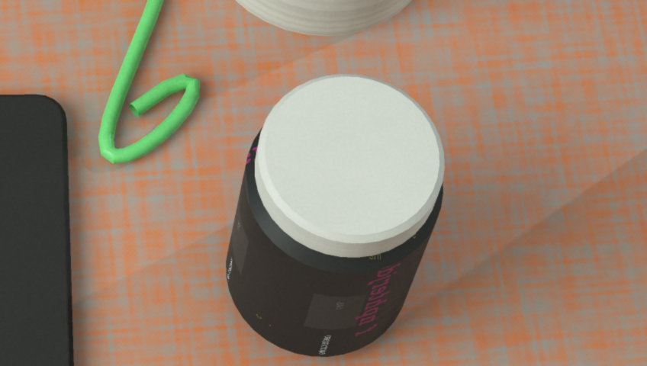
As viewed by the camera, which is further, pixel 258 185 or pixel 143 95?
pixel 143 95

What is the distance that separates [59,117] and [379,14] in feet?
0.413

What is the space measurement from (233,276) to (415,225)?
0.091 metres

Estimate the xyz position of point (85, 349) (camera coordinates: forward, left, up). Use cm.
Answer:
(80.2, 8.2, -5.7)

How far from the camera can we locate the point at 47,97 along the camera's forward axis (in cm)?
83.4

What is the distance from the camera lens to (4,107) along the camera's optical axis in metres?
0.829

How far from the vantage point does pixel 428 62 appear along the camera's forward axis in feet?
2.844

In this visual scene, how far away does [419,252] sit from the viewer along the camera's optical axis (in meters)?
0.756

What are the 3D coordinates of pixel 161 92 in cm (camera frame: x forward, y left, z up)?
(84.2, 5.8, 3.3)

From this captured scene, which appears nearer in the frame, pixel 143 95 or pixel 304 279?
pixel 304 279

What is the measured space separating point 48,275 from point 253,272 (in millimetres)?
78

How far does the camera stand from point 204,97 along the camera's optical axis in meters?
0.849

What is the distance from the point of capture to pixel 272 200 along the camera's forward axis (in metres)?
0.727

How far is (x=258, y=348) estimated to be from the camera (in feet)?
2.658

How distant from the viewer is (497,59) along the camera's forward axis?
34.29 inches

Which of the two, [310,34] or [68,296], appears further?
[310,34]

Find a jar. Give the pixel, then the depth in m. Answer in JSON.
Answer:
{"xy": [334, 214], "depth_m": 0.725}
